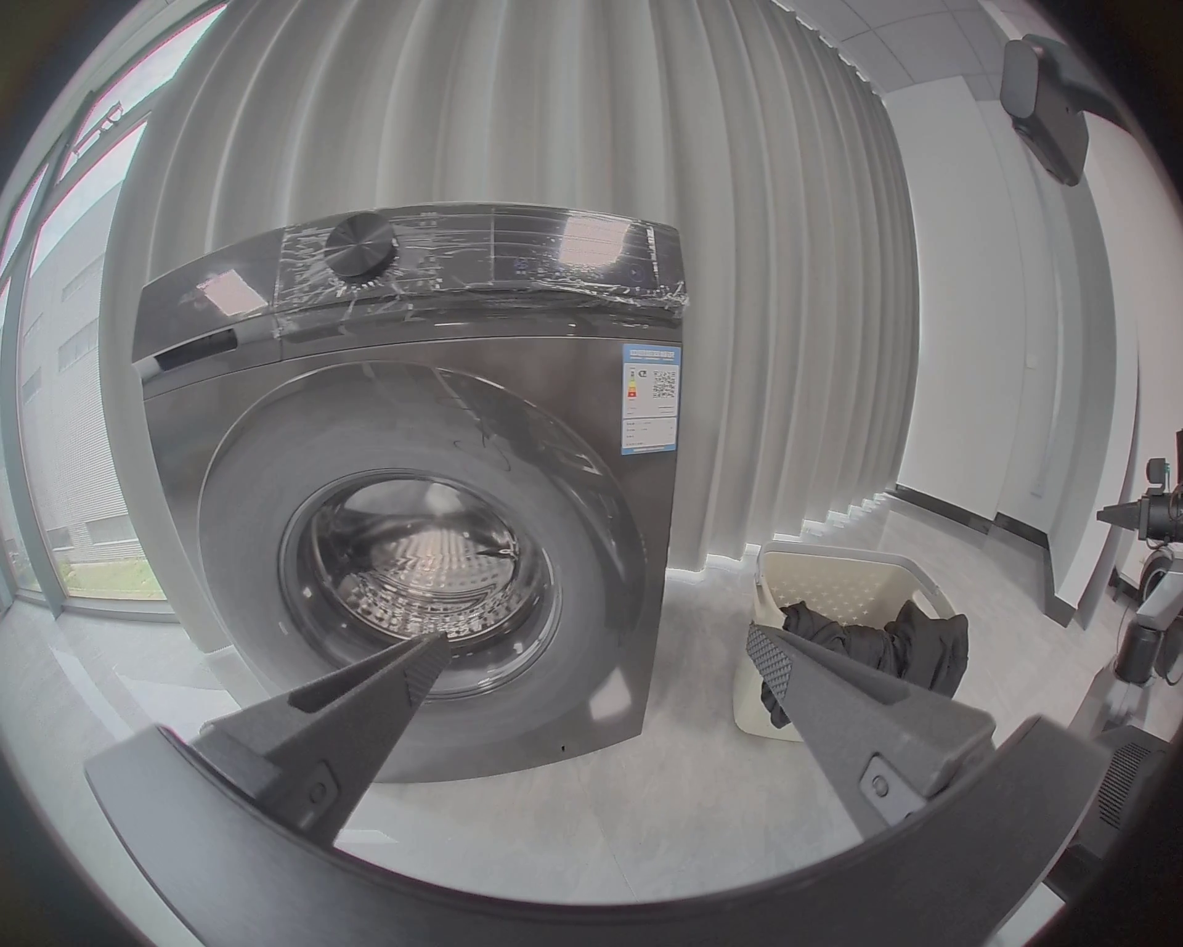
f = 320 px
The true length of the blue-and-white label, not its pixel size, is 10.8 centimetres.
